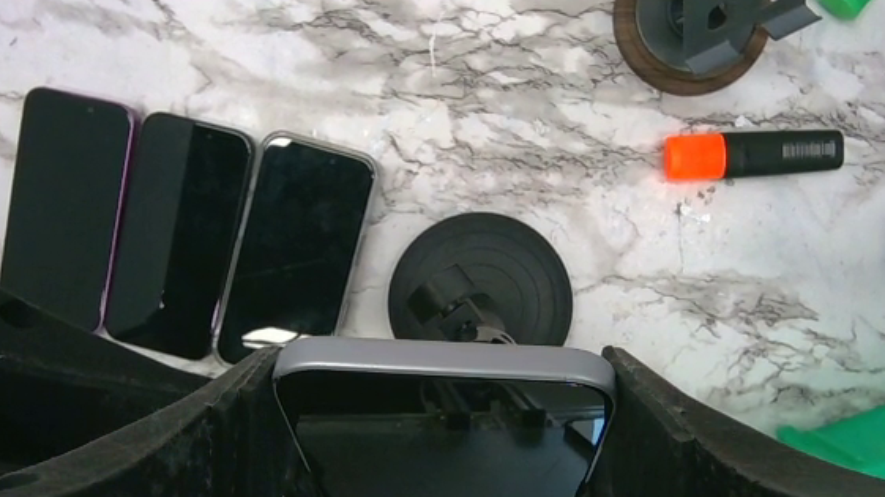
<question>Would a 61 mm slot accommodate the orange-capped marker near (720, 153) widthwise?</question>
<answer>yes</answer>
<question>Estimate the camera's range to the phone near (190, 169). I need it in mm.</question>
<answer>about 375 mm</answer>
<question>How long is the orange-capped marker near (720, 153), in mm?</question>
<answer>about 107 mm</answer>
